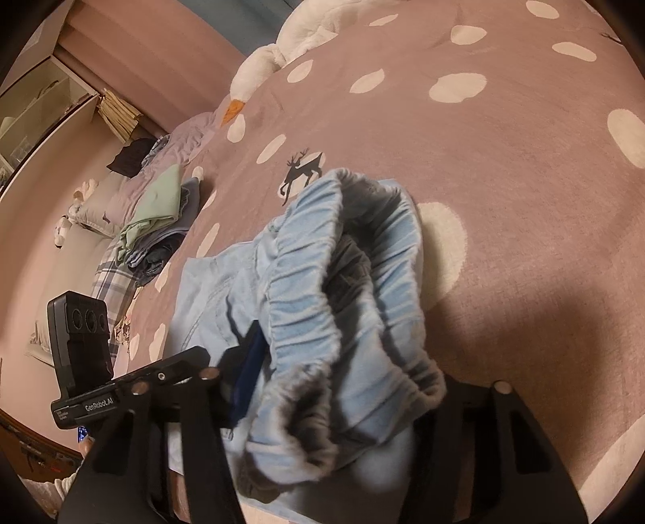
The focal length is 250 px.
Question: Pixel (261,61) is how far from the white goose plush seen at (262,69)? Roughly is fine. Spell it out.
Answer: Three centimetres

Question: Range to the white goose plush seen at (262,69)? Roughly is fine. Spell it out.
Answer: Fifty-five centimetres

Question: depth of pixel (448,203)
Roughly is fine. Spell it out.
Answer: Twelve centimetres

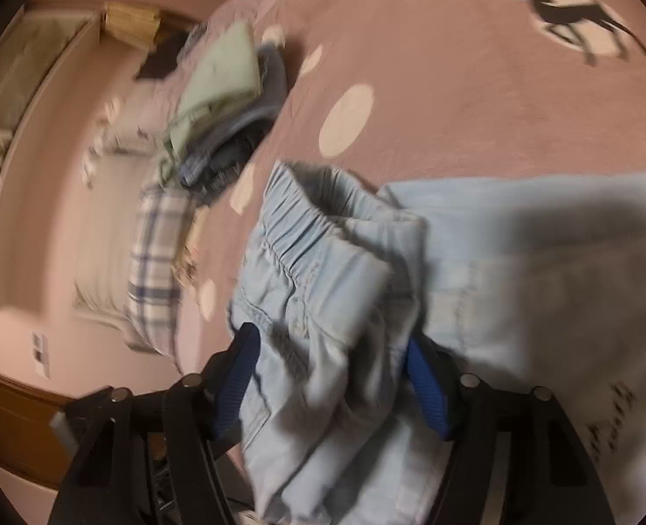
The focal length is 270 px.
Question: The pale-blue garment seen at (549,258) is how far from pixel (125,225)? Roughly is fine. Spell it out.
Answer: One hundred eleven centimetres

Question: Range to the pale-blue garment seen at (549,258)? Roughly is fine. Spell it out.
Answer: Seven centimetres

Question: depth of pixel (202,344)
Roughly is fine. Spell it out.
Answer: Forty centimetres

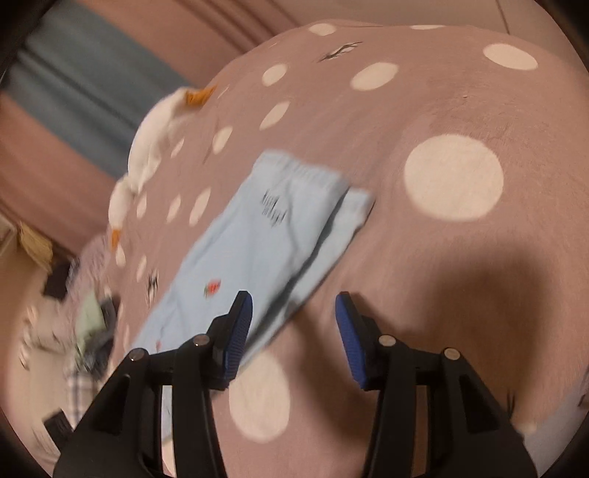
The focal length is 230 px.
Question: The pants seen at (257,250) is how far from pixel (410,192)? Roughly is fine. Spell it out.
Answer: Eleven centimetres

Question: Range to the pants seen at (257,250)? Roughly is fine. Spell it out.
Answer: Seventeen centimetres

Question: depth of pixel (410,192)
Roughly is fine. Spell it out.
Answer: Twelve centimetres

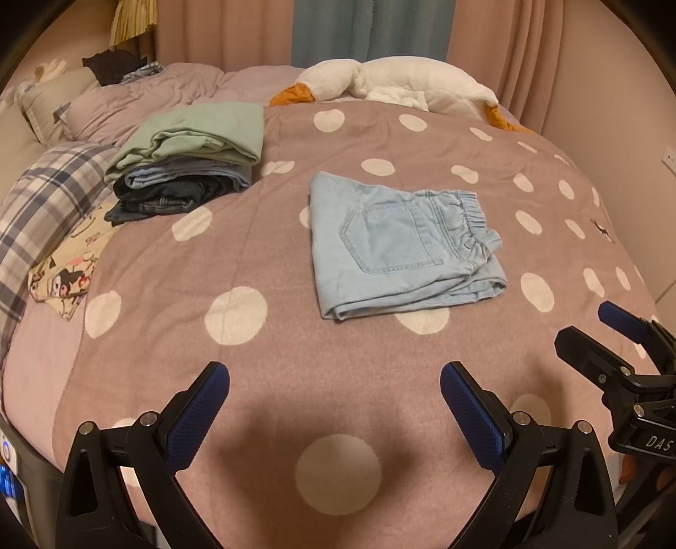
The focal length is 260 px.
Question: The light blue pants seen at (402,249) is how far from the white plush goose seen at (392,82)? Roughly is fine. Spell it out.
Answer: Sixty-six centimetres

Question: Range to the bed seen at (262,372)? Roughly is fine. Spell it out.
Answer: Twenty-two centimetres

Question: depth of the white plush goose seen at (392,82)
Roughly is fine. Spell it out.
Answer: Fifty-nine centimetres

